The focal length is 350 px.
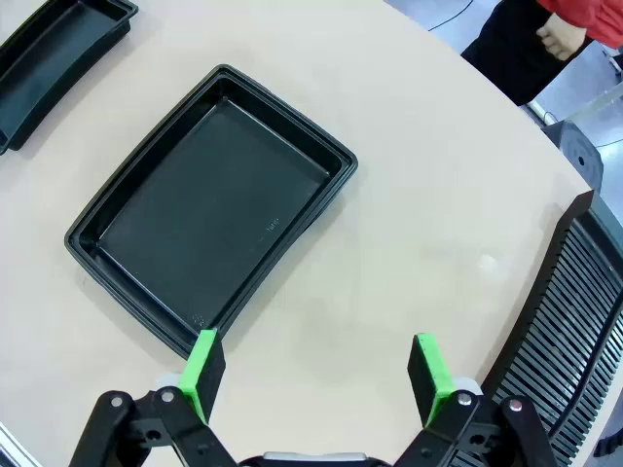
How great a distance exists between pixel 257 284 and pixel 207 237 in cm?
6.1

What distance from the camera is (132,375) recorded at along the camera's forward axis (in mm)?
234

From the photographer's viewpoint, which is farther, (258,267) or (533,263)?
(533,263)

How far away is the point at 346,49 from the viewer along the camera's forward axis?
0.304 metres

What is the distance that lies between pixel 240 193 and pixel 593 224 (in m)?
0.350

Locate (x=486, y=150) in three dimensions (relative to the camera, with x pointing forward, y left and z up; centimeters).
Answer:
(31.0, -17.6, 9.3)

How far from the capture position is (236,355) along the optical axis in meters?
0.249

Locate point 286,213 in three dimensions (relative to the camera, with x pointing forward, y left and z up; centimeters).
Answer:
(27.0, 1.9, 2.3)

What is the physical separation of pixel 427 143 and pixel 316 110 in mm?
106

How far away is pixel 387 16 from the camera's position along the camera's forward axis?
32.0cm

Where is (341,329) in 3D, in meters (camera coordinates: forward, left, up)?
(0.264, -0.024, -0.067)

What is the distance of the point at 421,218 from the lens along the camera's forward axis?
0.943ft

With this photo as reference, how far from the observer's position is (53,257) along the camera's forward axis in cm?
23.6

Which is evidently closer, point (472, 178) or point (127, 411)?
point (127, 411)

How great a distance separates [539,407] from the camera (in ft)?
0.843

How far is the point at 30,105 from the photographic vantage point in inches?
9.72

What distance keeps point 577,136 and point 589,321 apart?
3.494 feet

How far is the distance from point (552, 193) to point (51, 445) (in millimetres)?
561

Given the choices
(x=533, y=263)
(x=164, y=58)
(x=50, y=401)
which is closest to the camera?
(x=50, y=401)

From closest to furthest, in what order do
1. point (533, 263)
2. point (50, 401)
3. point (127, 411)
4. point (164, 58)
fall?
point (127, 411) → point (50, 401) → point (164, 58) → point (533, 263)

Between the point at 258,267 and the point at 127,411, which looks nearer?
the point at 127,411

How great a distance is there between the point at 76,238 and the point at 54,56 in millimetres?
222

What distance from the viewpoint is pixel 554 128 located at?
101.4 cm
